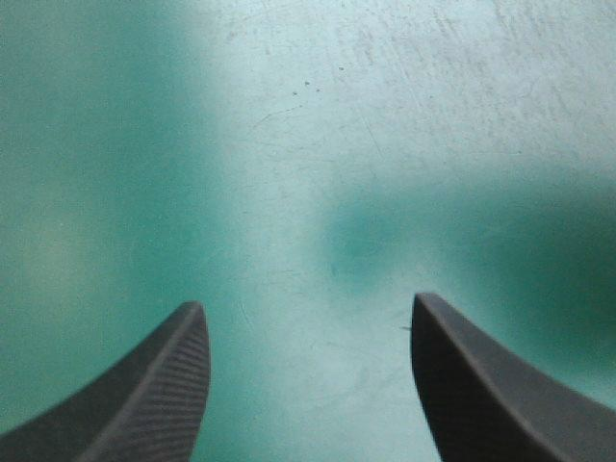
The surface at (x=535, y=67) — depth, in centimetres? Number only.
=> 35.7
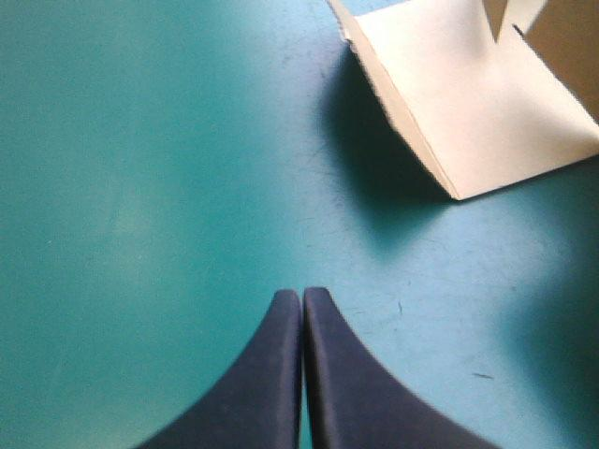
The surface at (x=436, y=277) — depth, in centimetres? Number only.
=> 26.8
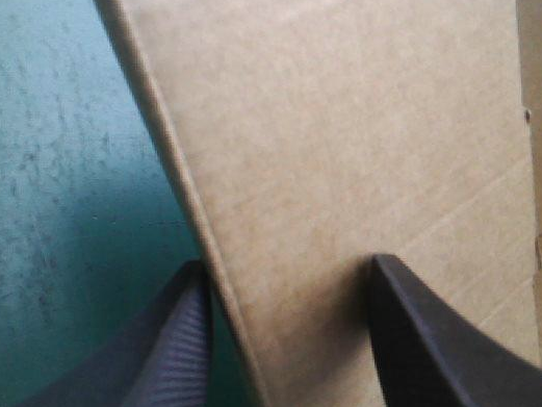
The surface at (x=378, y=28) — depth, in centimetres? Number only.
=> 10.9
